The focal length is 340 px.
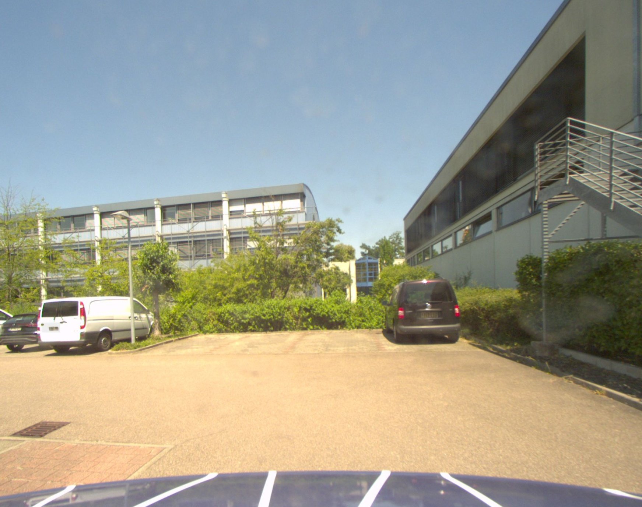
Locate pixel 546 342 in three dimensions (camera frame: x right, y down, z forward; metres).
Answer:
(4.47, 1.84, 7.33)

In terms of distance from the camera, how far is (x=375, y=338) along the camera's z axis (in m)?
12.6

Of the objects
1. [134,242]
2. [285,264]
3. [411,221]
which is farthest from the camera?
[411,221]

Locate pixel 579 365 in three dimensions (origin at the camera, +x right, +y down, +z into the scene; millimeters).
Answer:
(4349, 1962, 6234)

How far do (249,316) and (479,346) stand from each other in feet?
28.6

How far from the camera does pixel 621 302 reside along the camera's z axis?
5314 millimetres

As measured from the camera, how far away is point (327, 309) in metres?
13.9

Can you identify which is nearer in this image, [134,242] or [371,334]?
[371,334]

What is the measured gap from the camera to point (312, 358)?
8.87 meters

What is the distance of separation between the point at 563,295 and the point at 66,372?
437 inches

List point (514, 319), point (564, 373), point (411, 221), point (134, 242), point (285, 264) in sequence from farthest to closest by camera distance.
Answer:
point (411, 221)
point (134, 242)
point (285, 264)
point (514, 319)
point (564, 373)

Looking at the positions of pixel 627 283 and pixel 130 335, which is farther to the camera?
pixel 130 335

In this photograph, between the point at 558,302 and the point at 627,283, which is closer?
the point at 627,283

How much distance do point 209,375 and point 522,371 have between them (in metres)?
6.48

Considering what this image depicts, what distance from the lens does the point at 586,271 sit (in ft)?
19.7

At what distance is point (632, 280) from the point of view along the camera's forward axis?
5176 millimetres

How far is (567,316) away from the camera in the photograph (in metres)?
6.43

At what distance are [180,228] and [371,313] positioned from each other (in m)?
19.7

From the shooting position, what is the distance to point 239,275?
15.6 meters

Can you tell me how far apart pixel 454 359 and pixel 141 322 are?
1117 centimetres

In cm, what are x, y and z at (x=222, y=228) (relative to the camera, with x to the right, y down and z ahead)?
(-815, -199, 2686)

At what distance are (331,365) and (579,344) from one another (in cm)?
455

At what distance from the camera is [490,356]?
8.51 metres
